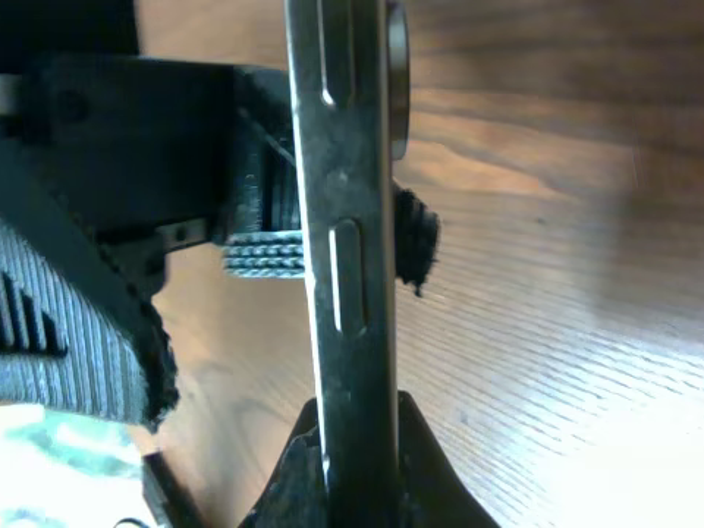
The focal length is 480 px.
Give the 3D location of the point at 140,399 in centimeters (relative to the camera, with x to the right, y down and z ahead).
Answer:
(-3.2, 2.0, 7.1)

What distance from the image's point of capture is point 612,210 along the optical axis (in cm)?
16.3

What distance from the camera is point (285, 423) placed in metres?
0.353

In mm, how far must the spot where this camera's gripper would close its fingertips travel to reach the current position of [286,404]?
267

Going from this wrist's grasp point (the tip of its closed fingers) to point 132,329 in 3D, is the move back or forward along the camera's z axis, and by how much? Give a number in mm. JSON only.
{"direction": "back", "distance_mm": 25}

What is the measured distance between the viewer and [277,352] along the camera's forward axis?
0.358 metres

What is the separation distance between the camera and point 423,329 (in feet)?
0.776

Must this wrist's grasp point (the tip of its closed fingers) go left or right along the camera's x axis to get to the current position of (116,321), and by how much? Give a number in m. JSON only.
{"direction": "left", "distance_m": 0.033}

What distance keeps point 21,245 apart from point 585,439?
0.184 metres

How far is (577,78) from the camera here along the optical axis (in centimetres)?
17.0

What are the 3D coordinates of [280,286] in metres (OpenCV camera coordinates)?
(-0.052, 0.017, 0.348)

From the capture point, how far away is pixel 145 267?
12.3 cm

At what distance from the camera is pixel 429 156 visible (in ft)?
0.748

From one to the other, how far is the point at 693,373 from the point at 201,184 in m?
0.158

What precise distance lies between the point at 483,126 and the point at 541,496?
0.153 meters

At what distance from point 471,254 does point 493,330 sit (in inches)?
1.35

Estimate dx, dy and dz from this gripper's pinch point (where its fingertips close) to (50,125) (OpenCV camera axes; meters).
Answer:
(-0.060, -0.063, 0.000)

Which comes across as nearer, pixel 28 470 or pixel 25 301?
pixel 25 301

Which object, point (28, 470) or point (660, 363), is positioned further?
point (28, 470)

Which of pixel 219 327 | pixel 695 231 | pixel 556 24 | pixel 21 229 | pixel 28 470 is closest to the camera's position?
pixel 21 229

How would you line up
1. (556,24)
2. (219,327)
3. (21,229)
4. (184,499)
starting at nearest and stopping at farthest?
(21,229) < (556,24) < (219,327) < (184,499)

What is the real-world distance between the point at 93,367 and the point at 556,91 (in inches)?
6.90

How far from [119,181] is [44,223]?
4.6cm

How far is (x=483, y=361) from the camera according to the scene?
209 mm

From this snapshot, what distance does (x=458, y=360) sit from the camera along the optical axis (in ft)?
0.723

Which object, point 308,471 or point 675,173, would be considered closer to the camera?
point 308,471

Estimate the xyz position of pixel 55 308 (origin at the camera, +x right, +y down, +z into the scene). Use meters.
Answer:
(-0.043, 0.007, 0.069)
